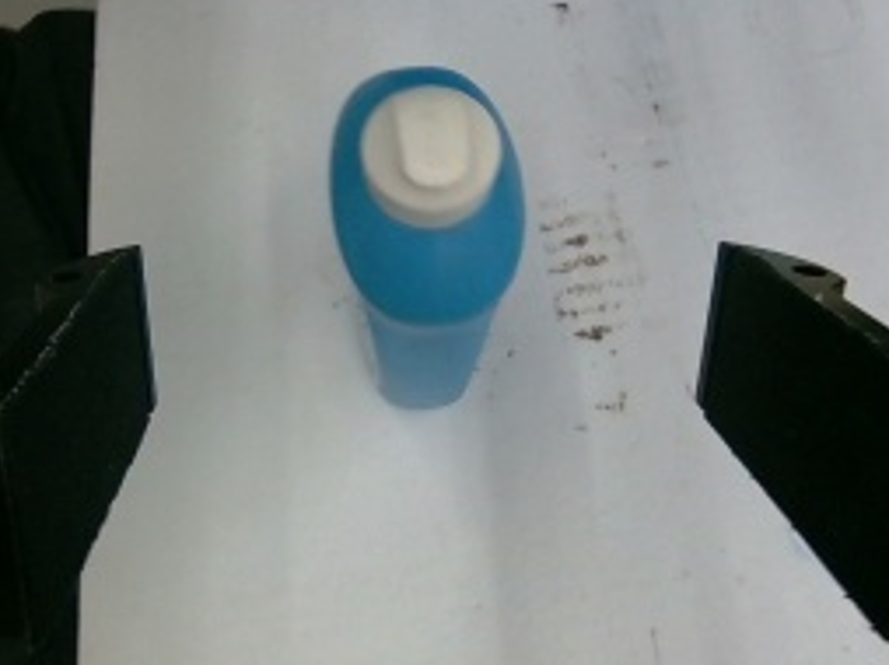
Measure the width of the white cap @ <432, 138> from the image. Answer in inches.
1.2 inches
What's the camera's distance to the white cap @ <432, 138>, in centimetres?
17.0 centimetres
